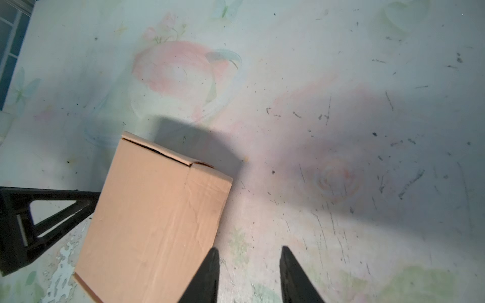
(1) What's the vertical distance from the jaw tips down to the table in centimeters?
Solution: 7.9
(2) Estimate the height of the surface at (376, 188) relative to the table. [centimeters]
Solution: 0.0
